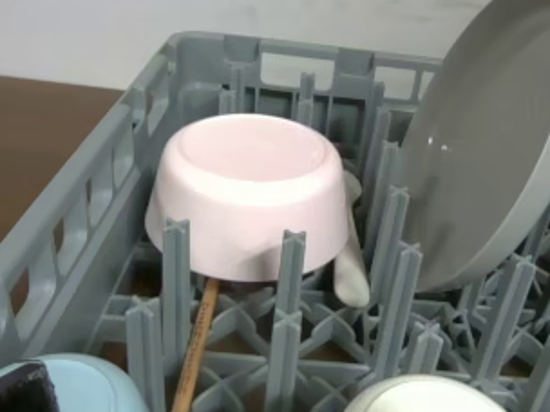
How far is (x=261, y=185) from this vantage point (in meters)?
0.30

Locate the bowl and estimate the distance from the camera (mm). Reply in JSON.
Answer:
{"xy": [254, 192], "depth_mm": 304}

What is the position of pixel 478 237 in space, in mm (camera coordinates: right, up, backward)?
(105, -16, -295)

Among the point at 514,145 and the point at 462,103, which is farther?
the point at 462,103

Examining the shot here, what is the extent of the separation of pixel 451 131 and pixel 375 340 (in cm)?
15.3

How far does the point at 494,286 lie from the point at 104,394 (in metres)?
0.27

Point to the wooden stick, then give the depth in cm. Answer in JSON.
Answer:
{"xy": [192, 347], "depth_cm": 29.8}

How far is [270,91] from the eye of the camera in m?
0.49

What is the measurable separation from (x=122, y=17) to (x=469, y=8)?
1.124 feet

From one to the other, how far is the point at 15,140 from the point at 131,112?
0.22m

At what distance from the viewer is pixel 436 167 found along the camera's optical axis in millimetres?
377

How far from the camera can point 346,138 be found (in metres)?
0.50

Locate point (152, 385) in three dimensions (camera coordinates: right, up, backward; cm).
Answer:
(-4.9, -7.4, -25.0)

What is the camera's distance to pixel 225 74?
492 millimetres

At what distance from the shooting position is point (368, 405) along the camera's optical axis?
0.17 metres

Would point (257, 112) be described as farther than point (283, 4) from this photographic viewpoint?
No

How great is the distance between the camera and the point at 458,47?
0.38 m

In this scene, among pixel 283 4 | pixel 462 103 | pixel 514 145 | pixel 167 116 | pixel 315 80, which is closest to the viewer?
pixel 514 145

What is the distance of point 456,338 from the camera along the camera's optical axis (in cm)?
32.9
